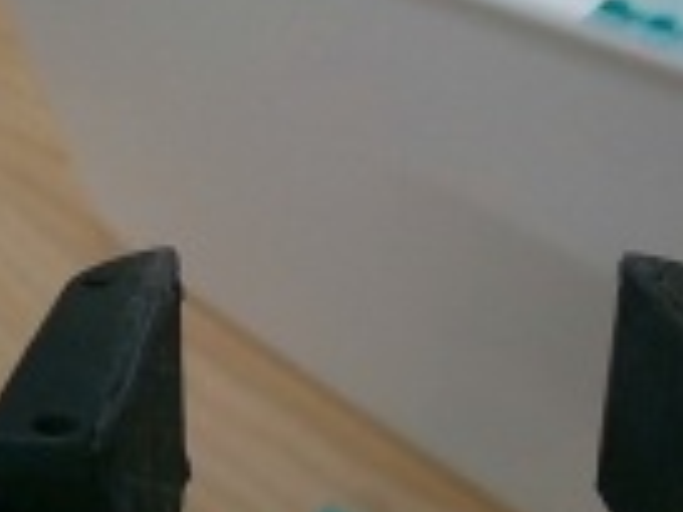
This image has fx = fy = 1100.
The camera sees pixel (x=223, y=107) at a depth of 208 mm.
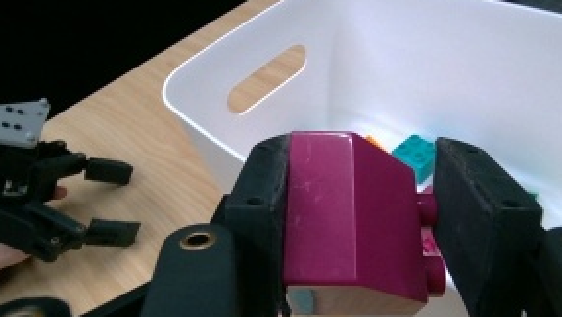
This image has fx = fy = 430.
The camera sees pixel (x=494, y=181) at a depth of 78 mm.
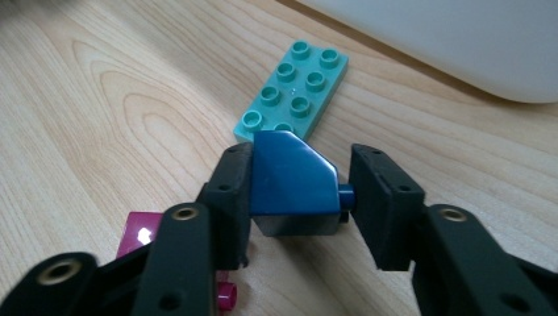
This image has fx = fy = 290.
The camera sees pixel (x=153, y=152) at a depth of 146 mm.
